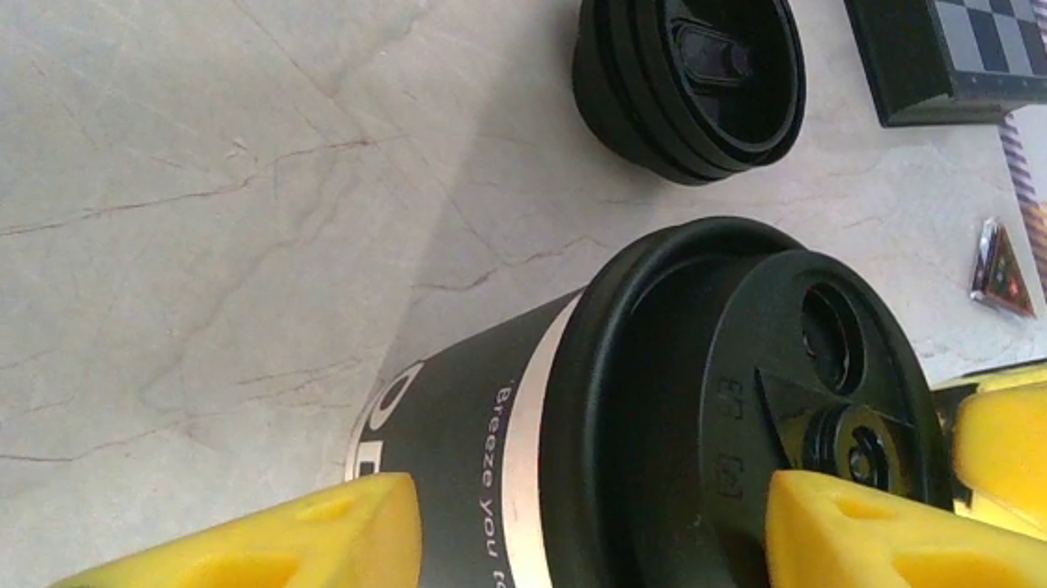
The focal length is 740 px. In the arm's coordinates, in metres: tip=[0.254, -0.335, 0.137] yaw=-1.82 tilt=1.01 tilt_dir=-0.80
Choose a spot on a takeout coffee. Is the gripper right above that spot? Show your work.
Takeout coffee: at (635, 420)
Going straight down, the gripper lands at: (558, 513)
Gap right in the picture ~ 0.010 m
Gap up in the picture ~ 0.012 m
Picture right, in the arm's axes = (cos(yaw), sin(yaw)) = (cos(-1.82), sin(-1.82)) = (-0.247, -0.969)
Picture up, in the arm's axes = (-sin(yaw), cos(yaw)) = (0.969, -0.247)
Move = gap right * picture right + gap up * picture up = 0.010 * (-0.247, -0.969) + 0.012 * (0.969, -0.247) = (0.009, -0.013) m
New position = tip + move = (0.254, -0.335) + (0.009, -0.013) = (0.263, -0.348) m
Distance to move = sqrt(0.009**2 + (-0.013)**2) = 0.016 m
Lined up (within 0.02 m)? 0.016 < 0.02, so yes
